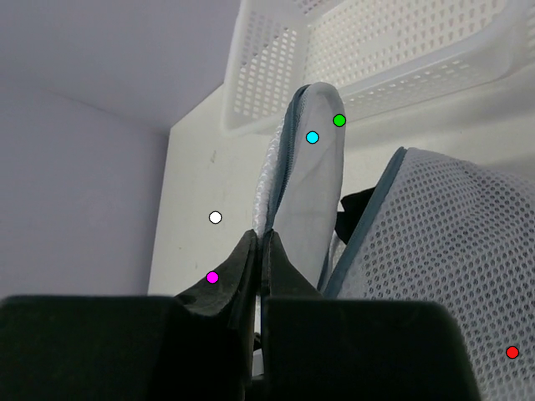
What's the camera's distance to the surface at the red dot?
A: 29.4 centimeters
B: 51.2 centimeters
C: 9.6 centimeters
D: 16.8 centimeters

D

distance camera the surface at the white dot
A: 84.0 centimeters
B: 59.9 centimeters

B

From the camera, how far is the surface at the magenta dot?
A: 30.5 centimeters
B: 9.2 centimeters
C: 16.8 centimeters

B

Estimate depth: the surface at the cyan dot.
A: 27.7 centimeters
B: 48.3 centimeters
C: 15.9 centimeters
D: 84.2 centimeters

C

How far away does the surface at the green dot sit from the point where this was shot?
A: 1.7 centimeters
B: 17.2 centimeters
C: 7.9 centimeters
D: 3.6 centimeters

B

